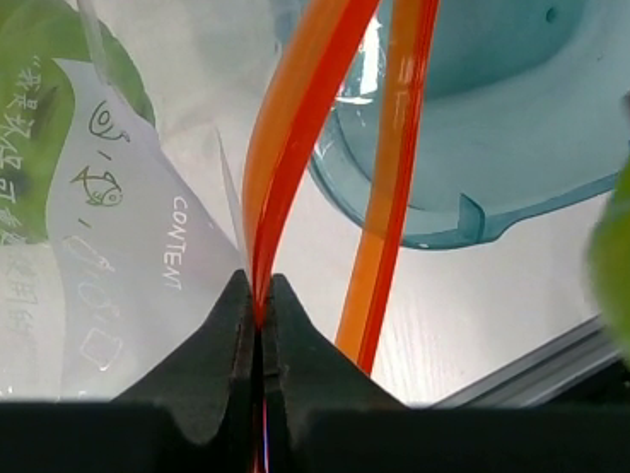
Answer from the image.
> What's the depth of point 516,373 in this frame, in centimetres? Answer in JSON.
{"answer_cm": 46.6}
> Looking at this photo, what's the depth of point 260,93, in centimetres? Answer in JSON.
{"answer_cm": 29.7}
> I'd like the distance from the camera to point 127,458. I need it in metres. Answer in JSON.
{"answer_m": 0.032}
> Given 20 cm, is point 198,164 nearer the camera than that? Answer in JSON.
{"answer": false}
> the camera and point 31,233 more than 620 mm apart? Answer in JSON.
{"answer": false}
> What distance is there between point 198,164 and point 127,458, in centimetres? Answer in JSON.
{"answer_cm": 27.2}
